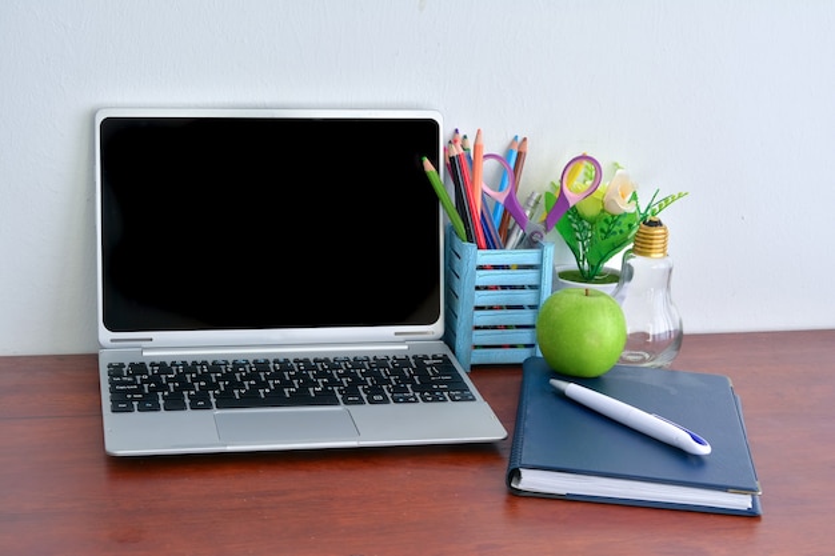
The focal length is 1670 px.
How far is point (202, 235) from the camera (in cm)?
123.4
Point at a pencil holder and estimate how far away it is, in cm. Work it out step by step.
Position in the image: (494, 300)
Endpoints: (484, 363), (502, 250)
Size in pixels = √((502 − 484)² + (363 − 250)²) = 114 px
Actual size ≈ 8.6 cm
Distance from the camera = focal length × actual size / size in pixels = 1670 × 8.6 / 114 = 126.0 cm
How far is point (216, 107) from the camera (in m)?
1.25
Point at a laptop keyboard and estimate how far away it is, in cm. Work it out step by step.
Position in the image: (284, 382)
Endpoints: (111, 387), (463, 382)
Size in pixels = √((463 − 111)² + (387 − 382)²) = 352 px
Actual size ≈ 25.0 cm
Distance from the camera = focal length × actual size / size in pixels = 1670 × 25.0 / 352 = 118.6 cm
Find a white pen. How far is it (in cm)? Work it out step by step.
Position in the image: (635, 418)
Endpoints: (550, 382), (710, 451)
Size in pixels = √((710 − 550)² + (451 − 382)²) = 174 px
Actual size ≈ 11.6 cm
Distance from the camera = focal length × actual size / size in pixels = 1670 × 11.6 / 174 = 111.3 cm
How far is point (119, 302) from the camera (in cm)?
123.2
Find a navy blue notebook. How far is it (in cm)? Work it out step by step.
Position in the image: (630, 454)
Endpoints: (515, 430), (750, 456)
Size in pixels = √((750 − 515)² + (456 − 430)²) = 236 px
Actual size ≈ 15.4 cm
Distance from the camera = focal length × actual size / size in pixels = 1670 × 15.4 / 236 = 109.0 cm
